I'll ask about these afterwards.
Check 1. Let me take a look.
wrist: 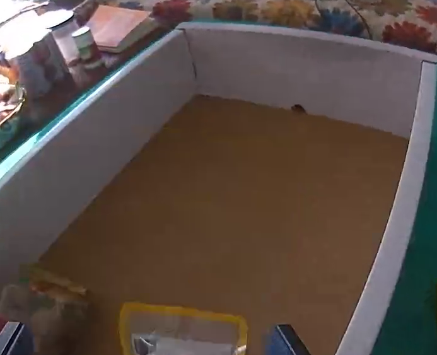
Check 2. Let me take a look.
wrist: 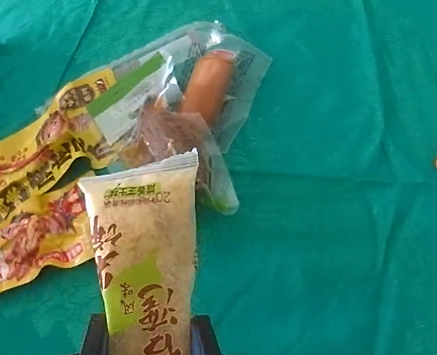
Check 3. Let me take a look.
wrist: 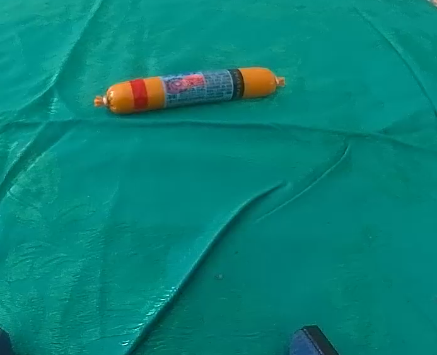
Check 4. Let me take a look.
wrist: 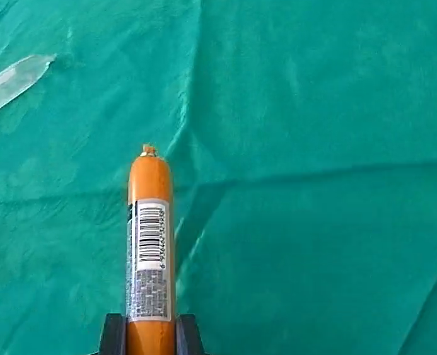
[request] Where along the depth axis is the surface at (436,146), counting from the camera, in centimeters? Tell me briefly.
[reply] The depth of the surface at (436,146) is 14.8 cm.
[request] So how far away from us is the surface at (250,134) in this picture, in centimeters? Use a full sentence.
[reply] Measured from the camera, the surface at (250,134) is 17.3 cm away.
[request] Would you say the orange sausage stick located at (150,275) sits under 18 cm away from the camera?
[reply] yes
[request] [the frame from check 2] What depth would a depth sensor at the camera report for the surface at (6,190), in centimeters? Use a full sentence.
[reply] The surface at (6,190) lies at roughly 22.7 cm from the camera.
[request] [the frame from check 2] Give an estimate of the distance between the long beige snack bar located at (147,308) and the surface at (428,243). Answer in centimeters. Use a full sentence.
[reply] The straight-line distance between the long beige snack bar located at (147,308) and the surface at (428,243) is 14.2 cm.
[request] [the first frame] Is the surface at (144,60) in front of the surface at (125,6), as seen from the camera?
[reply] yes
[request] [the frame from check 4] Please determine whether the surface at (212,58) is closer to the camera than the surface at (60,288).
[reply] no
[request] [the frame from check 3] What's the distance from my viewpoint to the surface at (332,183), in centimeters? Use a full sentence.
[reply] In camera coordinates, the surface at (332,183) has a depth of 16.8 cm.
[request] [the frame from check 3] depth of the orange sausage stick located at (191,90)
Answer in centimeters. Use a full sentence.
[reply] The distance from the camera to the orange sausage stick located at (191,90) is 18.8 cm.
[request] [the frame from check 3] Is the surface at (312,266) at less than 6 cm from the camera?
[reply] no
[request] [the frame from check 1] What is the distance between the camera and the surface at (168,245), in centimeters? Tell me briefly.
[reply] The surface at (168,245) is at a depth of 34.9 cm.
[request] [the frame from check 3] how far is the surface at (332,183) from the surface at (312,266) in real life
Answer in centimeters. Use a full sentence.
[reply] The segment joining the surface at (312,266) and the surface at (332,183) has a length of 4.6 cm.
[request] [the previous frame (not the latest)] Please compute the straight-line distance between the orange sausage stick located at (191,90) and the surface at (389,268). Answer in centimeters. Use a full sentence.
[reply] The real-world distance between the orange sausage stick located at (191,90) and the surface at (389,268) is approximately 12.1 cm.
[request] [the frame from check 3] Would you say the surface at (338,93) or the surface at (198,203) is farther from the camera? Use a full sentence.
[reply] Measured from the camera, the farther of the surface at (338,93) and the surface at (198,203) is the surface at (338,93).
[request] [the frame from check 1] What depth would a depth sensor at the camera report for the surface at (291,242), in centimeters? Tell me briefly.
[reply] The camera depth at the surface at (291,242) is 33.1 cm.
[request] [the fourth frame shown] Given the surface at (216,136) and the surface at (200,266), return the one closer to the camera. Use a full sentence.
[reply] Of the surface at (216,136) and the surface at (200,266), the camera is closer to the surface at (200,266).
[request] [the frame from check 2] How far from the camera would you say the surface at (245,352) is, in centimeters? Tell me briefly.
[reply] The camera depth at the surface at (245,352) is 16.4 cm.
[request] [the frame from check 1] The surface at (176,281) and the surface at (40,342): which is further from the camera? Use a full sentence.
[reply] Between the surface at (176,281) and the surface at (40,342), the greater distance from the camera belongs to the surface at (176,281).
